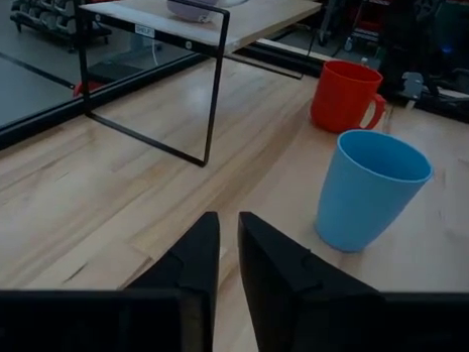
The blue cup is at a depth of 10.7in.
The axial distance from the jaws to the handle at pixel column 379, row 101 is 14.1in.
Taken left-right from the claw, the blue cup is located 4.7in to the right.
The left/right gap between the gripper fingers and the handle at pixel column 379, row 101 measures 9.2in to the right.
